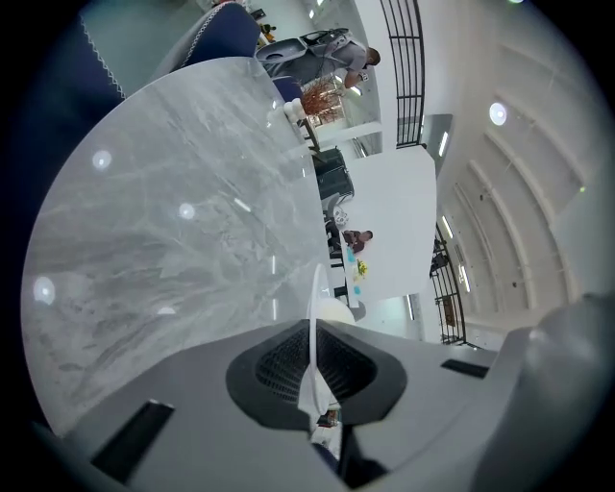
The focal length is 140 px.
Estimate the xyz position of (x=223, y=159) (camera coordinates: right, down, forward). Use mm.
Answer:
(-113, -116, 157)

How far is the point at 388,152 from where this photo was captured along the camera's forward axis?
138.14 inches

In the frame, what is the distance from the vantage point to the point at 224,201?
0.15 metres

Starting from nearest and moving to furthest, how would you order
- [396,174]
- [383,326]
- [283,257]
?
1. [283,257]
2. [396,174]
3. [383,326]

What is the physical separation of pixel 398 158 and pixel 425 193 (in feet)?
4.53

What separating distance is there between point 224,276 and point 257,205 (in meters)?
0.13

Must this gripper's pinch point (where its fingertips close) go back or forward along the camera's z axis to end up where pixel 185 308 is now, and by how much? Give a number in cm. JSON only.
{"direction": "back", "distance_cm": 2.0}

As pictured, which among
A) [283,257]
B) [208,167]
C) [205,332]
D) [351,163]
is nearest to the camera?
[205,332]

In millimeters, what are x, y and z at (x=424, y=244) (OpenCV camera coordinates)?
(2378, -74, 2554)

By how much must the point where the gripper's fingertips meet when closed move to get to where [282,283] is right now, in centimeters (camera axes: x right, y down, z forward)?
(-5.3, 0.7, 12.9)

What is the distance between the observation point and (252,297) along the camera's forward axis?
0.544ft

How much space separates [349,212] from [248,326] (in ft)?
11.18

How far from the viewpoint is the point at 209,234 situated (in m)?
0.13

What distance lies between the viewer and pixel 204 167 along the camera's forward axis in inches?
5.02

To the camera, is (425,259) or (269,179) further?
(425,259)

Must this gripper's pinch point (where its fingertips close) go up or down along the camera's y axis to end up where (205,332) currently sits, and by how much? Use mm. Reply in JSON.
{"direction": "down", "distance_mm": 19}

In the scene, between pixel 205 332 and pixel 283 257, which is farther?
pixel 283 257

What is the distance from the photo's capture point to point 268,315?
0.18 meters

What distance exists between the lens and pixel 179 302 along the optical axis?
0.09m

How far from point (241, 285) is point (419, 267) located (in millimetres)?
3294

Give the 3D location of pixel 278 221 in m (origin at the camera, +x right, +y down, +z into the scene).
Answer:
(-0.060, -0.051, 0.271)

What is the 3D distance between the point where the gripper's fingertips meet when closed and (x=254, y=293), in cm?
9.8

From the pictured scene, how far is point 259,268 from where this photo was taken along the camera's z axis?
7.58 inches

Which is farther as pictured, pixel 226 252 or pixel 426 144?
pixel 426 144

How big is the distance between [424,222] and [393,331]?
143.17 inches

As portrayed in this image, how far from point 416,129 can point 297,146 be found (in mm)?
4954

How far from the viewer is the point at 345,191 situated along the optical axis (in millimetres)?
3033
